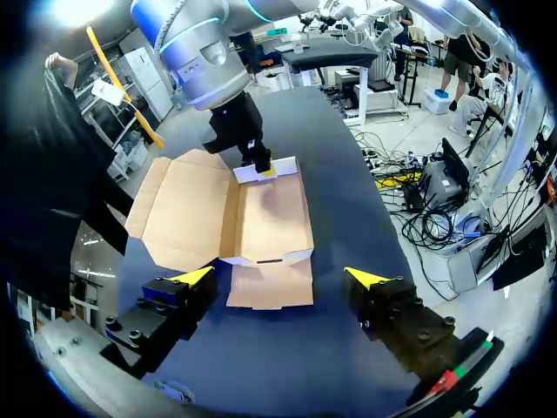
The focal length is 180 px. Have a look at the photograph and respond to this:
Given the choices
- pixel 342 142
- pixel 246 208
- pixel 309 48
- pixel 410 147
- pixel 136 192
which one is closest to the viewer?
pixel 246 208

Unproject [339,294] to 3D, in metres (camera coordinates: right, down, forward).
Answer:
(0.090, 0.136, 0.244)

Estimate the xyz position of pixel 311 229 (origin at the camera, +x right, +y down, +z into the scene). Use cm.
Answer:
(5.3, 4.3, 31.0)

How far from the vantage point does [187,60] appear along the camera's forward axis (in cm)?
15.0

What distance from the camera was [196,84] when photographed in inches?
7.06

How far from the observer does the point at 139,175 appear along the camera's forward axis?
6.947 feet

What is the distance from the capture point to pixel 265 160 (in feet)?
1.107

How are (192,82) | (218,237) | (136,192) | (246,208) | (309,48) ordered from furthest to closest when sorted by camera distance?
(136,192) > (309,48) > (246,208) > (218,237) > (192,82)

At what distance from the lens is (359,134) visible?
1.485 m

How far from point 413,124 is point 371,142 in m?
0.688

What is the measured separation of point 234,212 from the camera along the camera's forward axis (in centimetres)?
35.7

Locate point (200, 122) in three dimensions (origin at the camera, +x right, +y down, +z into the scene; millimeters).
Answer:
(-330, -342, 662)

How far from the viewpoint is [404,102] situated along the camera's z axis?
1555mm

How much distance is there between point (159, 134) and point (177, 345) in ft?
11.651

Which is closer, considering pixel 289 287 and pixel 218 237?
pixel 289 287

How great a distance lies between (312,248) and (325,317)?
111mm

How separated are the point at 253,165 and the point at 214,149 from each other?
100mm

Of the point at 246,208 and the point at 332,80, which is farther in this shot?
the point at 332,80

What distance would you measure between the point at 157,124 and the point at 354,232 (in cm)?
423.3

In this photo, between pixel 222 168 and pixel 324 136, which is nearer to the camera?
pixel 222 168

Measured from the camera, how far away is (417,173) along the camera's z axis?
103.8cm

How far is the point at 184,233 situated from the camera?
0.868 ft

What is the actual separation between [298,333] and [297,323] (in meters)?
0.016
